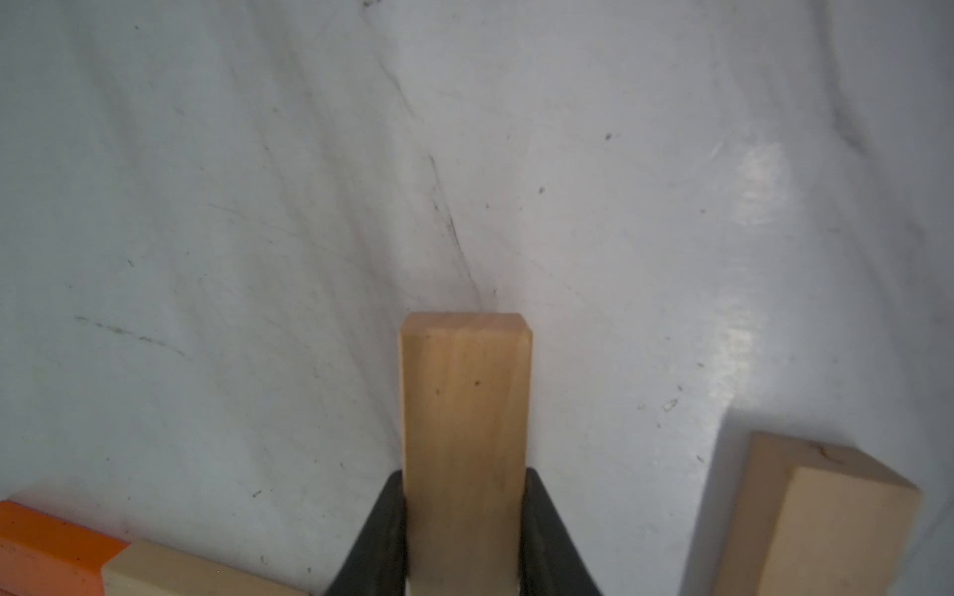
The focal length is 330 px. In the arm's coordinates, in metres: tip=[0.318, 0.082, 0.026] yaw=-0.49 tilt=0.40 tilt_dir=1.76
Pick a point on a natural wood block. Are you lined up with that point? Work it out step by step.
Natural wood block: pixel (465, 403)
Spot straight below the gripper: (467, 488)
Gap right in the image ≈ 0.003 m
Gap up in the image ≈ 0.031 m
Image right, in the arm's axes = (cos(yaw), sin(yaw)) = (cos(-0.49), sin(-0.49)) = (0.882, -0.471)
Image up, in the arm's axes = (-sin(yaw), cos(yaw)) = (0.471, 0.882)
Move = gap right * image right + gap up * image up = 0.003 * (0.882, -0.471) + 0.031 * (0.471, 0.882) = (0.017, 0.026) m
Target = tip + move = (0.318, 0.082) + (0.017, 0.026) = (0.335, 0.108) m
Length of the move = sqrt(0.017^2 + 0.026^2) = 0.031 m
Lined up (within 0.02 m)? 0.031 >= 0.02, so no
